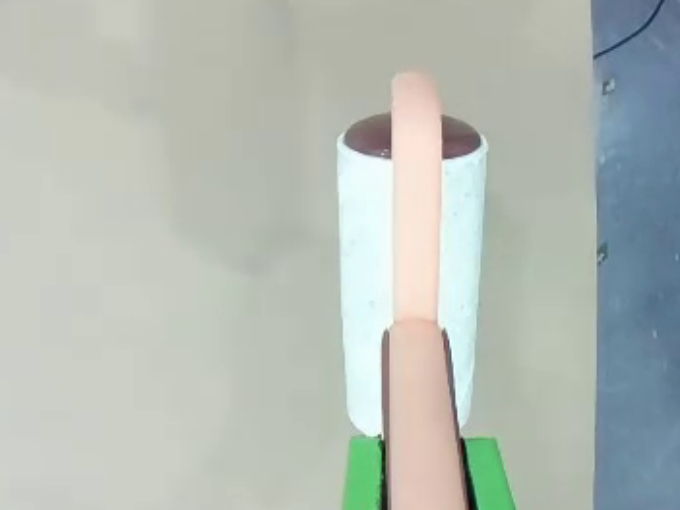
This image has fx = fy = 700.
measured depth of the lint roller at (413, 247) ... 0.168 m
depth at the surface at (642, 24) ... 1.098 m
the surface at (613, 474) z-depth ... 1.492 m
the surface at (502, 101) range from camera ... 0.311 m
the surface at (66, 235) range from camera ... 0.324 m
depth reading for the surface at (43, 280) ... 0.332 m
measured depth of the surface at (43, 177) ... 0.311 m
